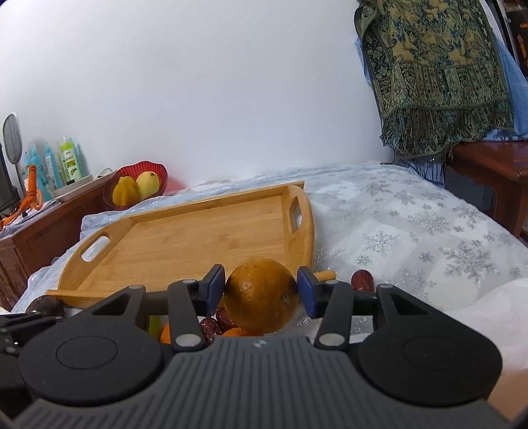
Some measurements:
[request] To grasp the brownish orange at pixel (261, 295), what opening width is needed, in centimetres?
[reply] Around 4.0 centimetres, I'd say.
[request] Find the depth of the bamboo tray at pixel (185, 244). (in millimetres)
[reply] The bamboo tray at pixel (185, 244) sits about 335 millimetres away.
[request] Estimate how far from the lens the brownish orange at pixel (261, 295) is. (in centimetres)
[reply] About 11.5 centimetres.
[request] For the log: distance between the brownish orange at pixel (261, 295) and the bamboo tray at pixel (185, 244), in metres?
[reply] ~0.245 metres
